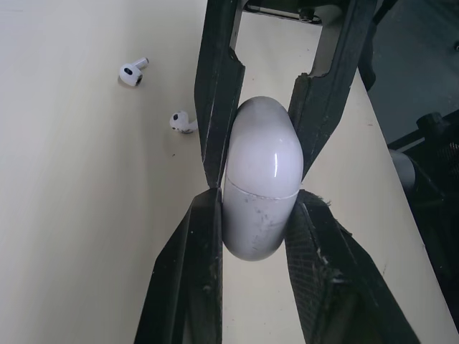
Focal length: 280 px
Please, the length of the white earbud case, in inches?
roughly 2.0 inches
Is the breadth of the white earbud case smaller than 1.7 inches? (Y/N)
Y
